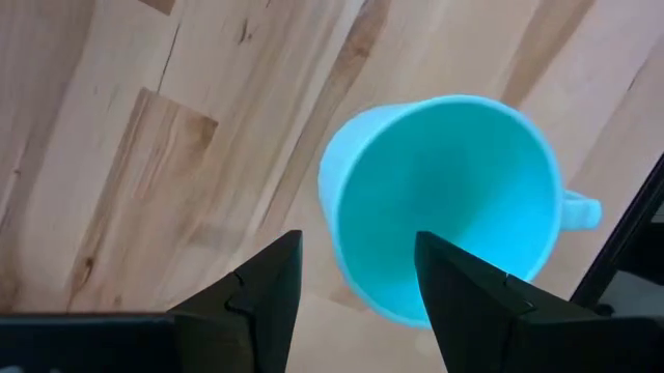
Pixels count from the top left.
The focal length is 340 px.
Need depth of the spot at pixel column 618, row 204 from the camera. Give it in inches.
The spot at pixel column 618, row 204 sits about 9.1 in away.
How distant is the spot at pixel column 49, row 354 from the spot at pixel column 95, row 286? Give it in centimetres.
Somewhere around 20.3 cm.
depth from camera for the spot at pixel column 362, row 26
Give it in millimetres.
The spot at pixel column 362, row 26 sits about 184 mm away.
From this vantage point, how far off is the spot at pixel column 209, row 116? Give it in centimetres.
It's about 18.5 cm away.
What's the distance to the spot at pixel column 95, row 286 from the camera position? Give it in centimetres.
It's roughly 20.0 cm from the lens.
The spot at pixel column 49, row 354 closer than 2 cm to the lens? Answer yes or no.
No.
